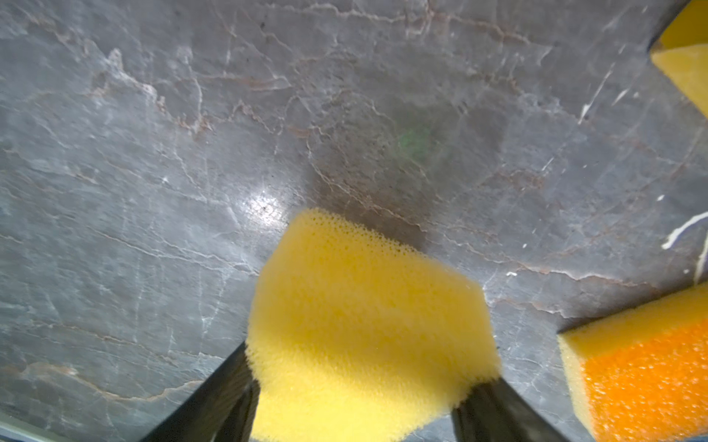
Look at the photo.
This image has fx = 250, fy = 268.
the thick yellow sponge at (635, 358) lateral position vs fingertips (mm; positive means left): -129
fingertip plane to the thick yellow sponge at (635, 358) (mm): 9
